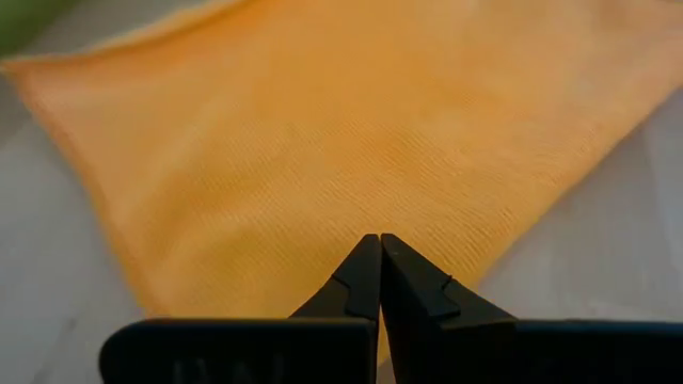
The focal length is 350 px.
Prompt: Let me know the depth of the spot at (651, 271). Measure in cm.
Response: About 13.3 cm.

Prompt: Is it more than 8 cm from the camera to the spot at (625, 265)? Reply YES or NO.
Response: YES.

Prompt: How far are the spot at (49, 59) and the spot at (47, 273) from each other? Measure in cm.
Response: About 11.6 cm.

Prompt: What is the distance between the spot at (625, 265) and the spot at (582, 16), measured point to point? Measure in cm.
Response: About 15.5 cm.

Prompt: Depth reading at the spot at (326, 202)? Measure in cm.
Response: About 13.8 cm.

